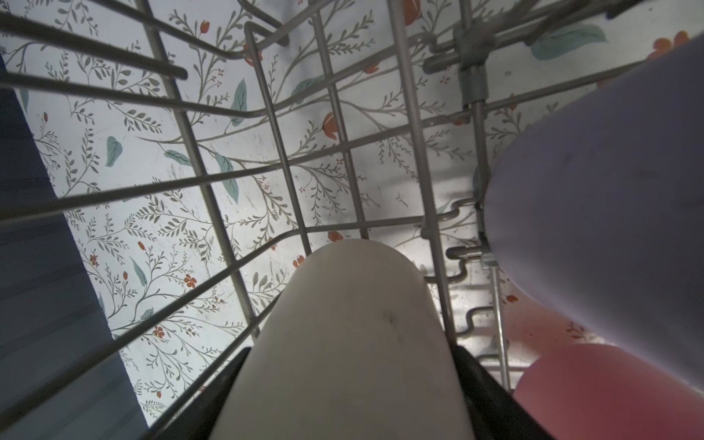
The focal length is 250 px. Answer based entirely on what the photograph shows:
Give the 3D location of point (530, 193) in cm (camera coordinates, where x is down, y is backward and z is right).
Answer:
(-0.8, -7.6, 5.5)

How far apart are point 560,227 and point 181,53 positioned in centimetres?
25.1

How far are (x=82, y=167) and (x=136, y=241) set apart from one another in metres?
0.087

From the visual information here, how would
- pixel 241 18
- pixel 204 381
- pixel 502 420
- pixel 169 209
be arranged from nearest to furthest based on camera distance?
pixel 502 420
pixel 204 381
pixel 241 18
pixel 169 209

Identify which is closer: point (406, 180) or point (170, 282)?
point (406, 180)

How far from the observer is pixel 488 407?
69 mm

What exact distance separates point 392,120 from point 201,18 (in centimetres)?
15.4

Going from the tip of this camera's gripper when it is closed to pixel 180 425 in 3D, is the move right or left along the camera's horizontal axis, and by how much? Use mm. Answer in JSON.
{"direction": "left", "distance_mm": 43}

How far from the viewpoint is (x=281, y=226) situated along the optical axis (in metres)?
0.199

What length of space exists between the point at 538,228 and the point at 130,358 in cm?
43.2

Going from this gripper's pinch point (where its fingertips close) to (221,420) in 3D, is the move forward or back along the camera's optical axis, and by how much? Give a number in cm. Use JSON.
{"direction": "back", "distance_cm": 3.5}

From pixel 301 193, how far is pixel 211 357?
20.2 cm

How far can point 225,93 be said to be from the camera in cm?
18.4

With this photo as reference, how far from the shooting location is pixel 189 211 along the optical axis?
0.222 m

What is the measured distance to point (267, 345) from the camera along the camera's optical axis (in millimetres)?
69

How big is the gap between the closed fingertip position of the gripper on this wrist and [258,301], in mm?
156

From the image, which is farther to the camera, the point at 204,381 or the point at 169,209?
the point at 169,209

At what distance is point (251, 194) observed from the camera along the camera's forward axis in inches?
7.85

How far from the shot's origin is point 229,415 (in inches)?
2.31

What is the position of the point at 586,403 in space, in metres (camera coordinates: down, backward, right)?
(0.072, -0.103, 0.098)

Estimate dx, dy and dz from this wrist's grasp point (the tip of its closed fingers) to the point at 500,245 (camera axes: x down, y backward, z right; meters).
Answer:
(-0.041, -0.005, 0.060)

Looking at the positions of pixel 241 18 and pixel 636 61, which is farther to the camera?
pixel 241 18

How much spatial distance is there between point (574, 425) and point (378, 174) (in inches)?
5.73

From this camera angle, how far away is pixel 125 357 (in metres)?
0.307

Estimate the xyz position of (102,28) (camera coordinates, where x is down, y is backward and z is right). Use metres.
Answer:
(-0.147, -0.201, -0.204)

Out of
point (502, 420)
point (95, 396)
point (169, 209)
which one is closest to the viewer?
point (502, 420)

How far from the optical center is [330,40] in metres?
0.155
